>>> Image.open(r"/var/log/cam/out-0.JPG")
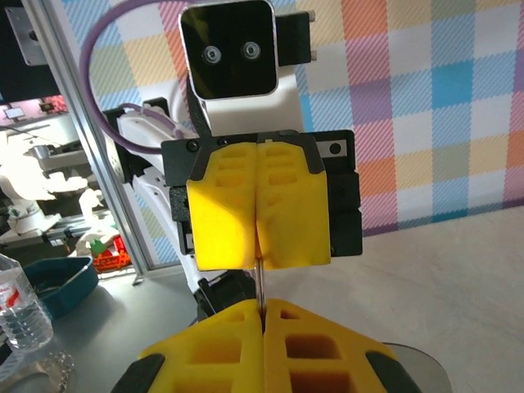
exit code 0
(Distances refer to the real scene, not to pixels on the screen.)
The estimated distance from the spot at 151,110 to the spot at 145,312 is 16.9in.
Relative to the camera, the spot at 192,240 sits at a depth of 6.9in.
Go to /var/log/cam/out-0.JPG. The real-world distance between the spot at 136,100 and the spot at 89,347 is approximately 19.5in.
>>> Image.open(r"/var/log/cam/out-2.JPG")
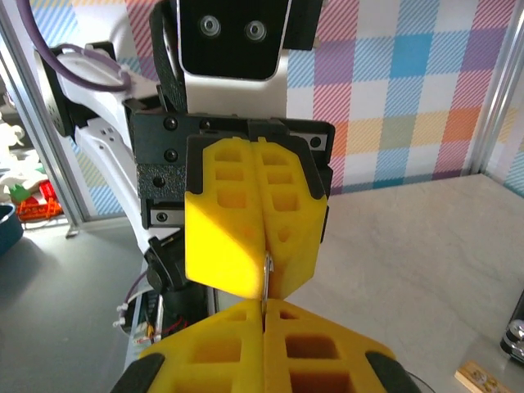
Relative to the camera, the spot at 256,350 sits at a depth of 2.5in.
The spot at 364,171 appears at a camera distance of 32.7in.
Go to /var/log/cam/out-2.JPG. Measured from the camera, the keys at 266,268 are 3.6in away.
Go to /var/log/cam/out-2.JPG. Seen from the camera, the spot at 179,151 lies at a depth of 6.0in.
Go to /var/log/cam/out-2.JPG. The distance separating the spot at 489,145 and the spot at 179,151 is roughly 36.8in.
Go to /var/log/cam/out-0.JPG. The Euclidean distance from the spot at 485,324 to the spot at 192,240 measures 19.7in.
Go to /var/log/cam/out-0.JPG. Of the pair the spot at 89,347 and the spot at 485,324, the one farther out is the spot at 89,347.
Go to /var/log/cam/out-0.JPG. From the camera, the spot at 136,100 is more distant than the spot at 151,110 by 9.6in.
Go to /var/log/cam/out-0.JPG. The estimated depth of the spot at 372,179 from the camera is 29.8in.
